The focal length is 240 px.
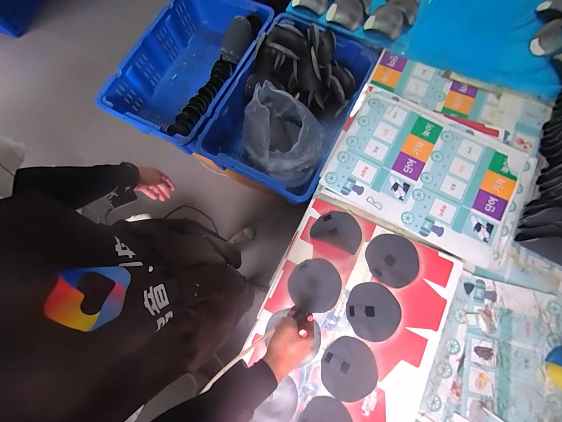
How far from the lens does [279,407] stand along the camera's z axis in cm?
64.2

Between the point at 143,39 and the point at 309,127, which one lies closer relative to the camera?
the point at 309,127

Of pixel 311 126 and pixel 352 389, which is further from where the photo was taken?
pixel 311 126

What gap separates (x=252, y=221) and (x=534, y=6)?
1660mm

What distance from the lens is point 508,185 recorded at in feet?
2.49

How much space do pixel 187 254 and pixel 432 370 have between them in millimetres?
708

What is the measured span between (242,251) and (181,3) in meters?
1.26

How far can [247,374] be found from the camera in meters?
0.42

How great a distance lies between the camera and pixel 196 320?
0.43 meters

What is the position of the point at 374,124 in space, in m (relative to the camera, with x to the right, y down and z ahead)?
(0.320, -0.297, 0.824)

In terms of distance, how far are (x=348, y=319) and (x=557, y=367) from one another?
0.55 metres

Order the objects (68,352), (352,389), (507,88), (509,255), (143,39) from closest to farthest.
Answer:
(68,352) → (352,389) → (509,255) → (507,88) → (143,39)

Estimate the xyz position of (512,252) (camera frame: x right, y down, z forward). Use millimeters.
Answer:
(697, 124, 725)

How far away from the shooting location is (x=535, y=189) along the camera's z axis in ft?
2.50

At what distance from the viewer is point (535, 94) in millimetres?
868

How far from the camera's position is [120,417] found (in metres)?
0.24

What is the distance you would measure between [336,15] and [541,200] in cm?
97.3

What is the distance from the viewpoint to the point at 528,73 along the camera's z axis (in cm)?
89.7

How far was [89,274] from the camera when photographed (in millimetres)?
248

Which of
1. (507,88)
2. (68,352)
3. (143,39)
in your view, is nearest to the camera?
(68,352)

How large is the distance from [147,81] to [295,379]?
1.29 meters

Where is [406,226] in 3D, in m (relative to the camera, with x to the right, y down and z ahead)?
(0.383, 0.048, 0.738)

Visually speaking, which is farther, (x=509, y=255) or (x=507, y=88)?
(x=507, y=88)
